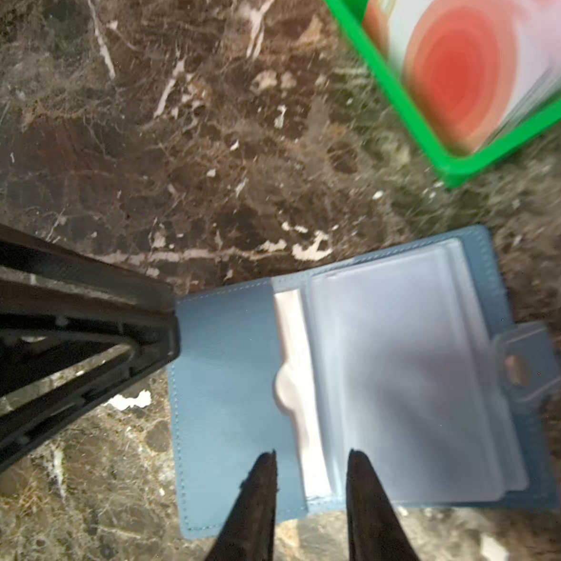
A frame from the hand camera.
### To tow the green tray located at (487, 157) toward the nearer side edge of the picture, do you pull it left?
no

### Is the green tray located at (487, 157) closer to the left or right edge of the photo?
right

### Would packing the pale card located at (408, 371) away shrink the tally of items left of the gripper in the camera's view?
no

